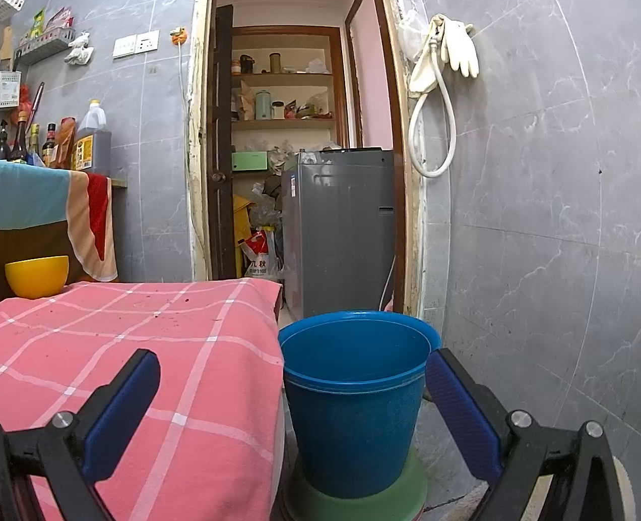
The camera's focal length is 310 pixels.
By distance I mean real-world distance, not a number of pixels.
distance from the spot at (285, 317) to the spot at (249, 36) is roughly 2.02 m
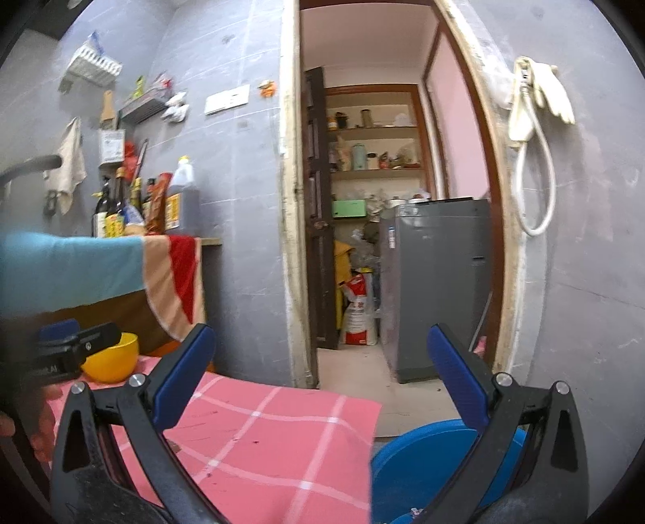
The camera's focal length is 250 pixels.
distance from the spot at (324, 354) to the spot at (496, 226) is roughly 1.19 m
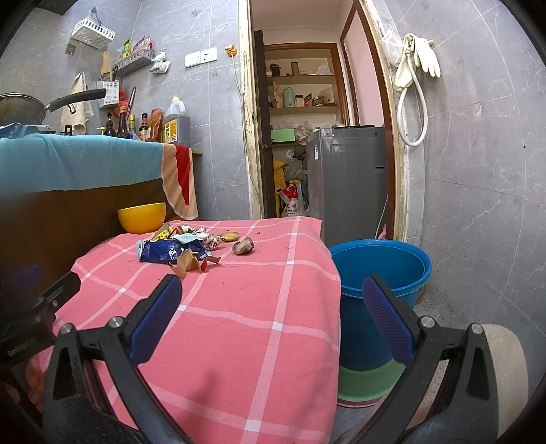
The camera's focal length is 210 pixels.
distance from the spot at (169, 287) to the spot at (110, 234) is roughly 0.47 m
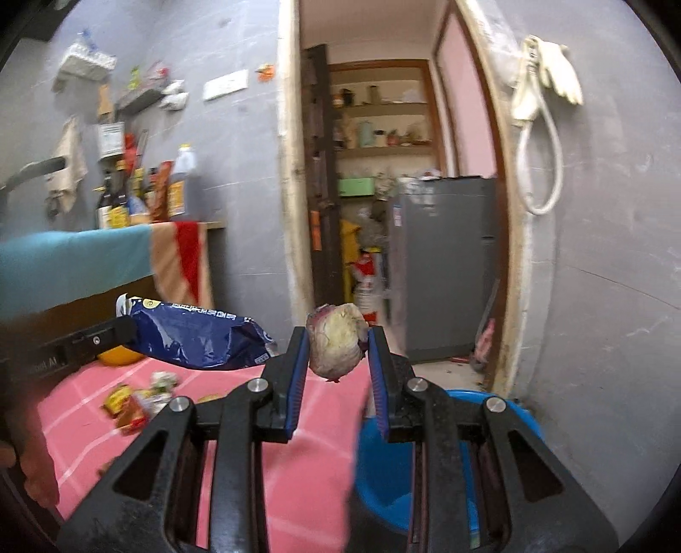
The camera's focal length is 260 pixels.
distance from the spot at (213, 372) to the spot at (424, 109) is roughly 2.18 m
